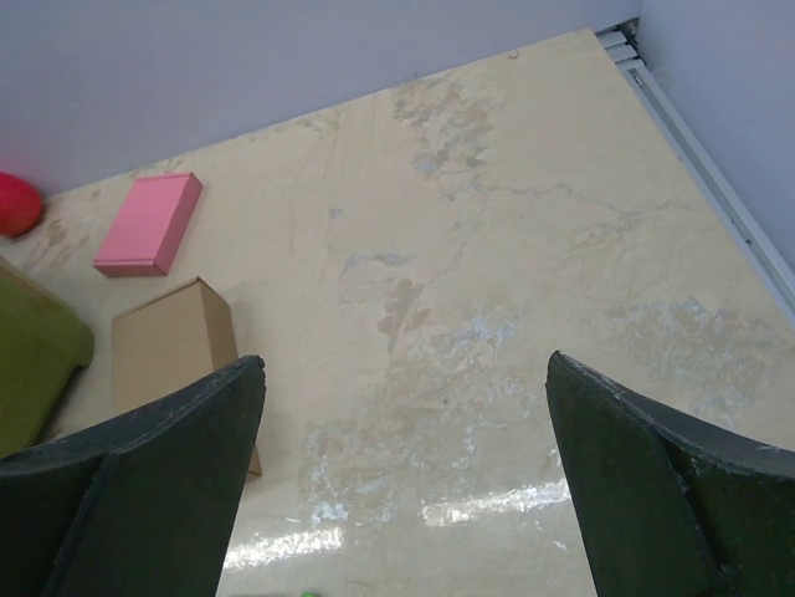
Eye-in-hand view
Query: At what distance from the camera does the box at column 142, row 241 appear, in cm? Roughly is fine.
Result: Approximately 53 cm.
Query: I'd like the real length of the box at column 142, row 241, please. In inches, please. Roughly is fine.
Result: It's 5 in long.
